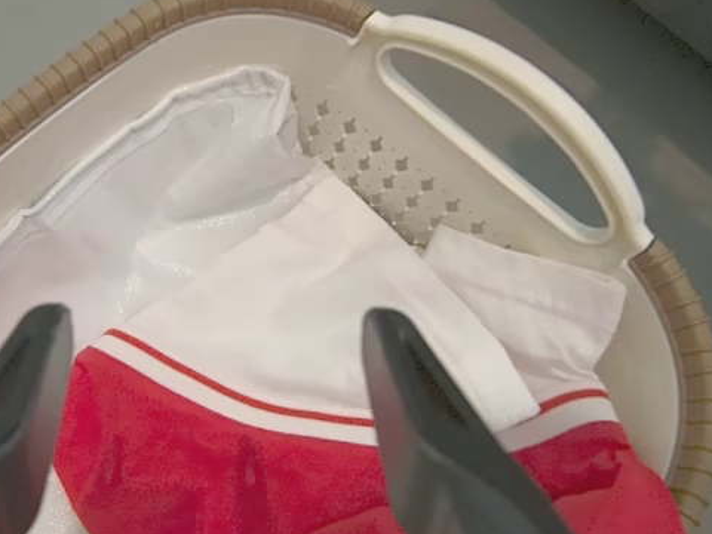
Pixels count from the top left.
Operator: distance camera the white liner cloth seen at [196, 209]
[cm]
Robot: 30.7 cm
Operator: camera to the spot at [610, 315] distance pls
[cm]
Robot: 26.2 cm
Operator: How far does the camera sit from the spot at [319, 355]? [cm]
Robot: 30.0 cm
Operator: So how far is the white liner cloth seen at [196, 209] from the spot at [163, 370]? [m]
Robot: 0.071 m
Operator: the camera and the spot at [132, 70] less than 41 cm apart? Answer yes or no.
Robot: yes
